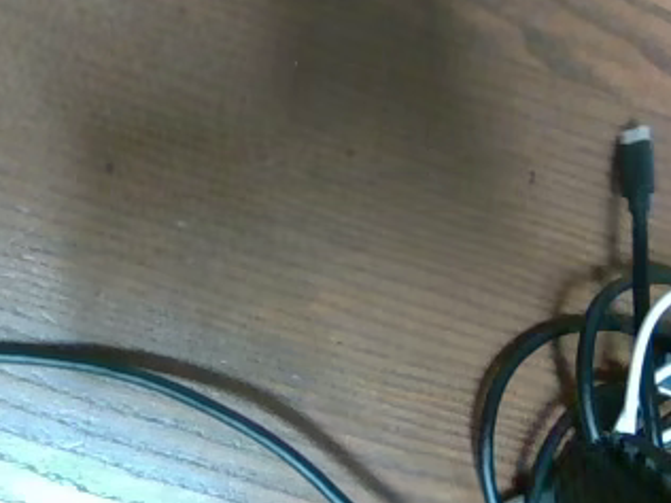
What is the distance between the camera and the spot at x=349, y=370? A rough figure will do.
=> 9 in
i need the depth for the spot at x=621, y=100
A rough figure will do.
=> 10 in
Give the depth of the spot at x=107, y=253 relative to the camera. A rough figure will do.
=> 8 in
